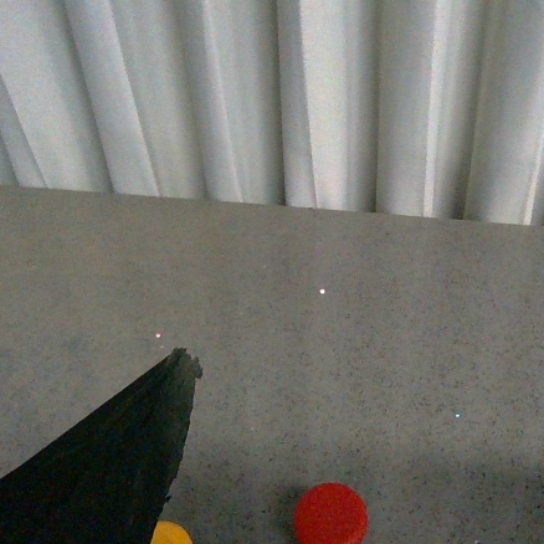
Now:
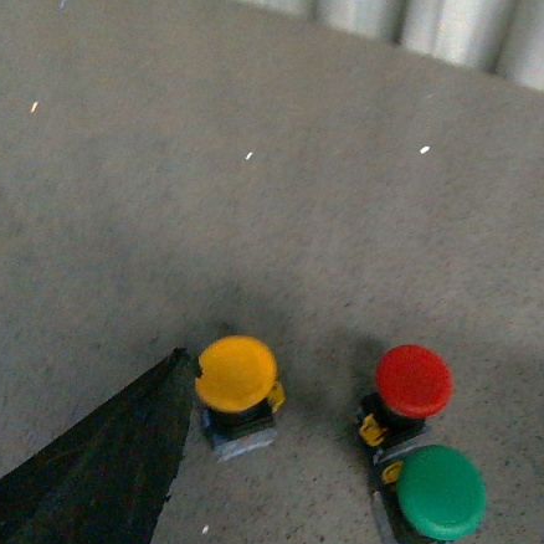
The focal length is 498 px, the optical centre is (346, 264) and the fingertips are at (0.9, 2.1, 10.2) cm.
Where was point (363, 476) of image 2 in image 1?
out of view
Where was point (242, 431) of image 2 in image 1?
out of view
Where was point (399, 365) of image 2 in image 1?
[314, 507]
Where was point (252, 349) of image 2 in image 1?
[168, 534]
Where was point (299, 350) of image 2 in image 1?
[230, 520]
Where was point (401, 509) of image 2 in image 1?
out of view
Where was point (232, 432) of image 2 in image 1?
out of view
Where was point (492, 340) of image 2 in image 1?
[416, 456]
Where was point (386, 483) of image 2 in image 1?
out of view
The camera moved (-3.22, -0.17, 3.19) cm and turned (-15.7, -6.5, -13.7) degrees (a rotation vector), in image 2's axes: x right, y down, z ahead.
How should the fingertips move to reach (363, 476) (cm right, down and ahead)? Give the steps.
Same point in image 1: out of view, so can't triangulate
Depth by eye ≈ 27.1 cm
Right of the camera = (x − centre x) × depth ÷ focal length = (363 − 346) × 27.1 ÷ 498 = 0.9 cm
Down from the camera = (y − centre y) × depth ÷ focal length = (476 − 264) × 27.1 ÷ 498 = 11.5 cm
From the fingertips = (right, down, depth) − fingertips = (0.9, 11.5, 27.1) − (0.9, 2.1, 10.2) = (0.0, 9.4, 16.9) cm
Would the fingertips close on that exact spot? no
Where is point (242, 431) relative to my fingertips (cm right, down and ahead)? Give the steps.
Same point in image 1: out of view, so can't triangulate
Depth by eye ≈ 25.0 cm
Right of the camera = (x − centre x) × depth ÷ focal length = (242 − 346) × 25.0 ÷ 498 = -5.2 cm
Down from the camera = (y − centre y) × depth ÷ focal length = (431 − 264) × 25.0 ÷ 498 = 8.4 cm
From the fingertips = (right, down, depth) − fingertips = (-5.2, 8.4, 25.0) − (0.9, 2.1, 10.2) = (-6.1, 6.3, 14.8) cm
Would the fingertips close on that exact spot? no
